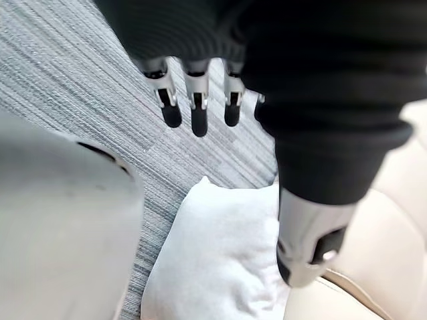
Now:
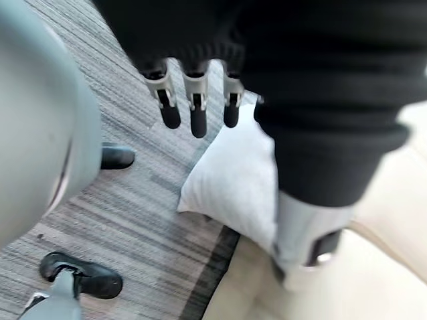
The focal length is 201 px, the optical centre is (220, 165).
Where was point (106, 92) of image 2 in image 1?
[105, 111]
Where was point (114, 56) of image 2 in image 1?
[118, 76]
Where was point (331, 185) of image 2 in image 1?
on the gripper
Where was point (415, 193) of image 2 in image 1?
[398, 252]
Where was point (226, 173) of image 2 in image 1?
[219, 213]
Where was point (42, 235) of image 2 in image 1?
hidden
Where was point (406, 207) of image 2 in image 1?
[388, 267]
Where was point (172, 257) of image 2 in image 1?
hidden
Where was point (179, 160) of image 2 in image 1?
[173, 184]
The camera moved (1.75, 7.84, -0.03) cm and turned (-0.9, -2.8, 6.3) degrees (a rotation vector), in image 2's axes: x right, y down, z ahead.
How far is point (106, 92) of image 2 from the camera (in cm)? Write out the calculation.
In image 1: (105, 111)
Lens distortion: small
With the camera's turn undone = (105, 111) rotated by (0.9, 2.8, -6.3) degrees = (112, 121)
Disparity in y = 121 − 92 = 29 px
Pixels from centre = 121 − 165 = -44 px
Depth = (focal length × move down − pixels from centre × move ahead) / disparity = (201 × 7.84 − (-44) × (-0.03)) / 29 = (1575.84 − 1.32) / 29 = 1574.52 / 29 = 54.3 cm
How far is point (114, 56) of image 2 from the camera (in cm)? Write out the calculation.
In image 1: (118, 76)
Lens distortion: small
With the camera's turn undone = (118, 76) rotated by (0.9, 2.8, -6.3) degrees = (120, 85)
Disparity in y = 85 − 56 = 29 px
Pixels from centre = 85 − 165 = -80 px
Depth = (focal length × move down − pixels from centre × move ahead) / disparity = (201 × 7.84 − (-80) × (-0.03)) / 29 = (1575.84 − 2.4) / 29 = 1573.44 / 29 = 54.3 cm
